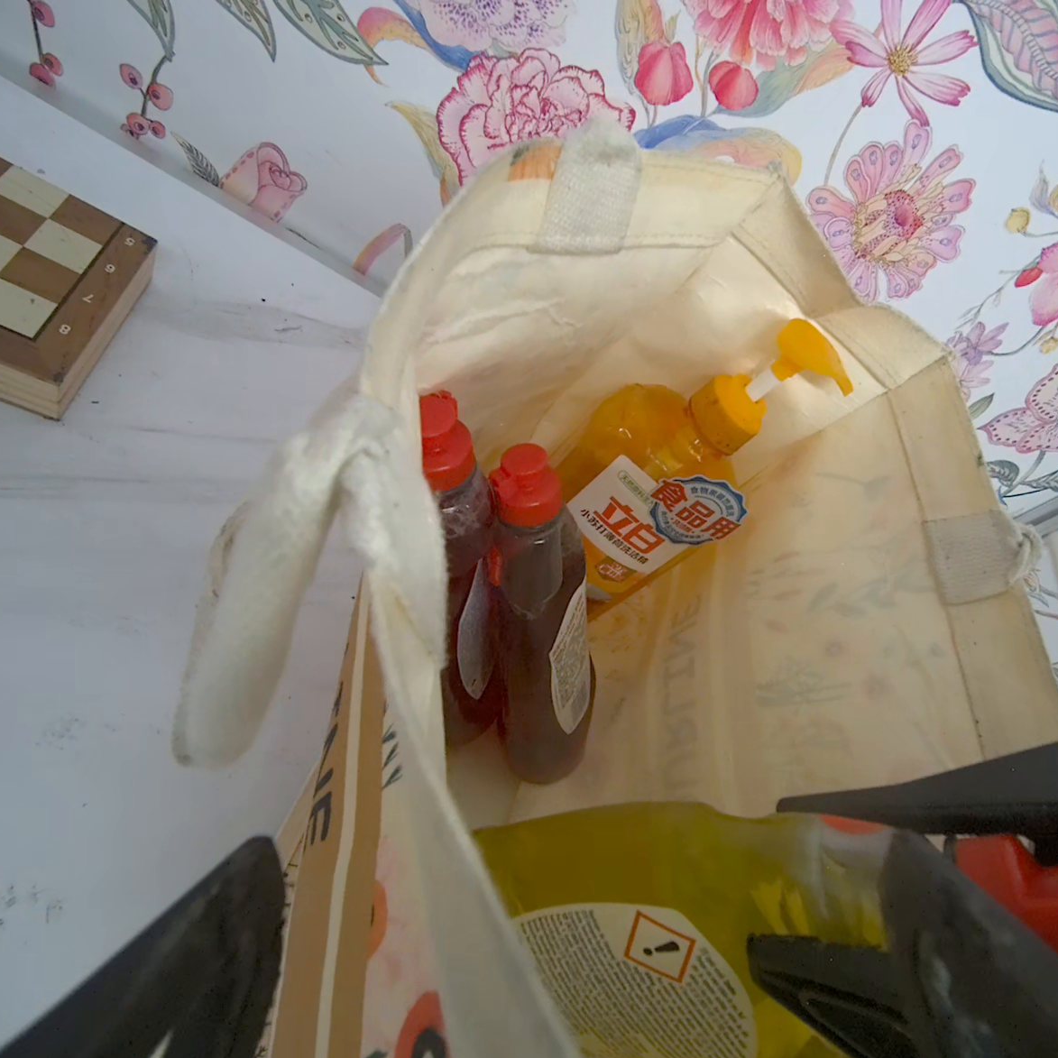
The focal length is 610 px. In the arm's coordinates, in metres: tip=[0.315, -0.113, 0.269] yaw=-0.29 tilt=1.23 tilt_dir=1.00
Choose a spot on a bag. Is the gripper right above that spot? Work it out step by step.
Bag: pixel (835, 657)
Going straight down, the gripper lands at: (209, 977)
Gap right in the picture ≈ 0.188 m
Gap up in the picture ≈ 0.112 m
Picture right, in the arm's axes = (cos(yaw), sin(yaw)) = (cos(-0.29), sin(-0.29)) = (0.958, -0.286)
Picture up, in the arm's axes = (-sin(yaw), cos(yaw)) = (0.286, 0.958)
Move = gap right × picture right + gap up × picture up = 0.188 × (0.958, -0.286) + 0.112 × (0.286, 0.958) = (0.212, 0.054) m
Target = tip + move = (0.315, -0.113) + (0.212, 0.054) = (0.527, -0.059) m
Length of the move = √(0.212² + 0.054²) = 0.219 m
Lined up (within 0.02 m)? 0.219 ≥ 0.02, so no
